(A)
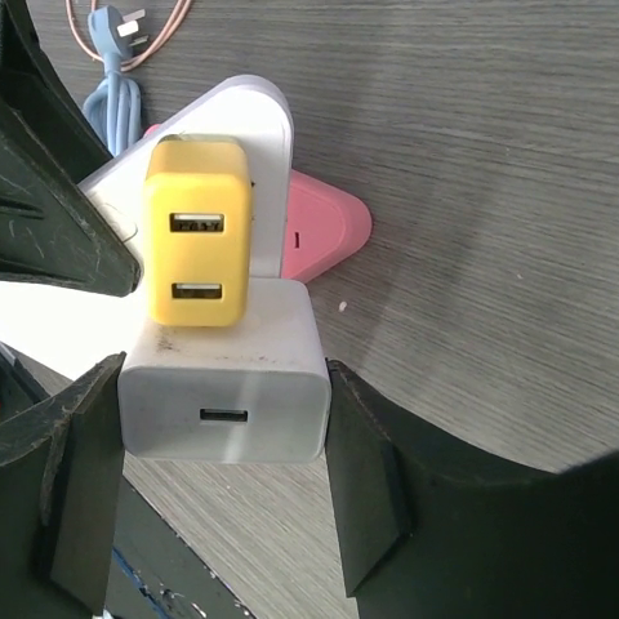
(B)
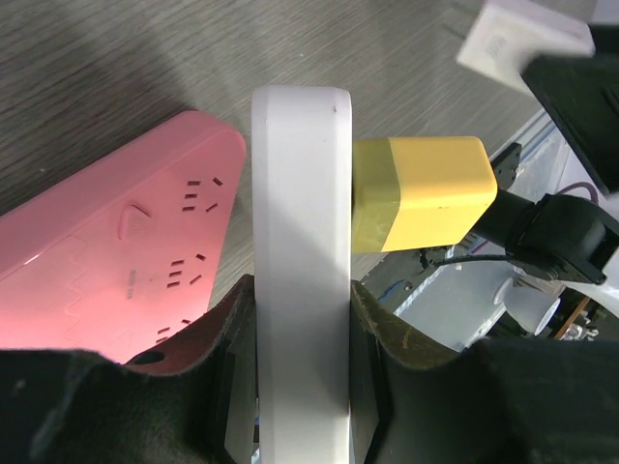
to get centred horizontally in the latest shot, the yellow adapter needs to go left.
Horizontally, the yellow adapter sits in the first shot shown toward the left.
